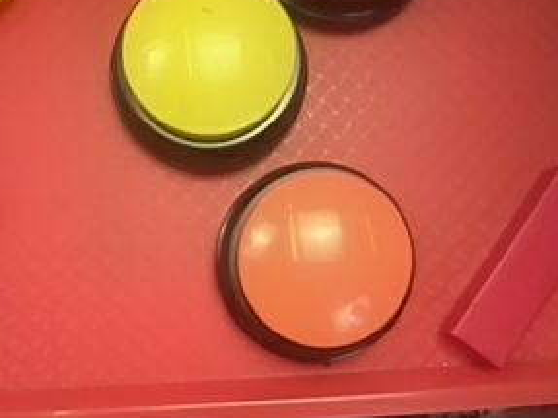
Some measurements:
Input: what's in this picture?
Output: a red tray holding a couple of round, colourful buttons with black bases, plus a red block off to the right and part of another dark round thing at the top.
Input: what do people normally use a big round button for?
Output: you press it to set something off, like a sound or a buzzer.
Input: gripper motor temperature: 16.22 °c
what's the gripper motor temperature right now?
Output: 16.22 °c
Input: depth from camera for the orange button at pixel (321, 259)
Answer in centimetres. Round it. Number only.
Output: 27
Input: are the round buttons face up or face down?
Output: they're face up, with their coloured tops showing.
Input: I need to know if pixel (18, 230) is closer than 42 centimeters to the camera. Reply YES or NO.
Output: YES
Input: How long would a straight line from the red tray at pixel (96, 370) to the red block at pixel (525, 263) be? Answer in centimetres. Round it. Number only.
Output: 21
